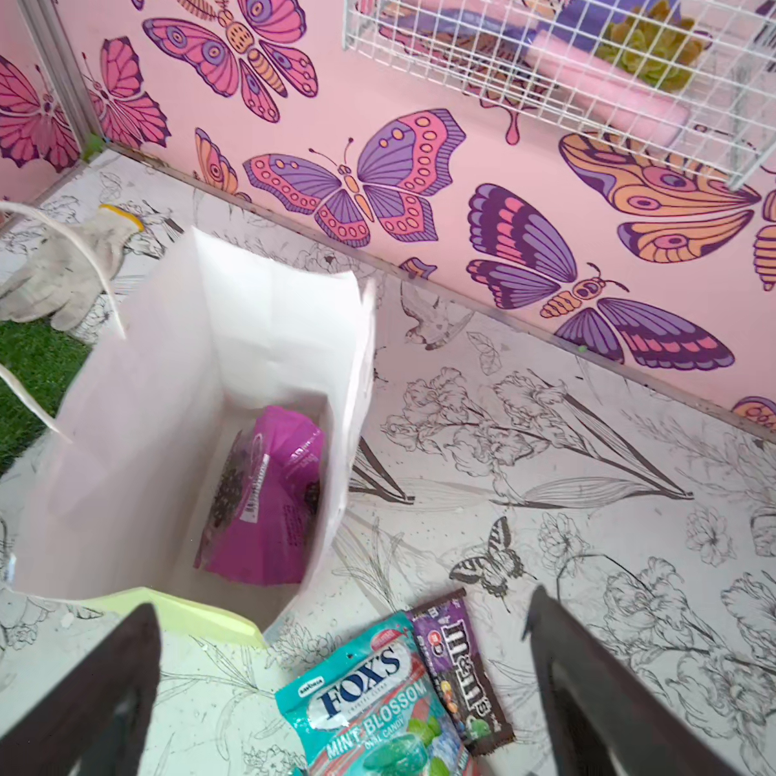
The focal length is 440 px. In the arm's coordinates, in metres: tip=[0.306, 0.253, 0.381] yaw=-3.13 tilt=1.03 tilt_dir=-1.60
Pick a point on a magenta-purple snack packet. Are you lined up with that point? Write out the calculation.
Magenta-purple snack packet: pixel (273, 504)
Spot straight below the gripper: (322, 663)
Gap right in the image ≈ -0.044 m
Gap up in the image ≈ 0.095 m
Image right, in the arm's axes = (cos(yaw), sin(yaw)) = (cos(-3.13), sin(-3.13)) = (-1.000, -0.012)
Image up, in the arm's axes = (-sin(yaw), cos(yaw)) = (0.012, -1.000)
Move = gap right · image right + gap up · image up = -0.044 · (-1.000, -0.012) + 0.095 · (0.012, -1.000) = (0.045, -0.094) m
Goal = tip + move = (0.306, 0.253) + (0.045, -0.094) = (0.351, 0.159) m
Distance to move = √(0.045² + (-0.094)²) = 0.104 m
Lined up (within 0.02 m)? 0.104 ≥ 0.02, so no
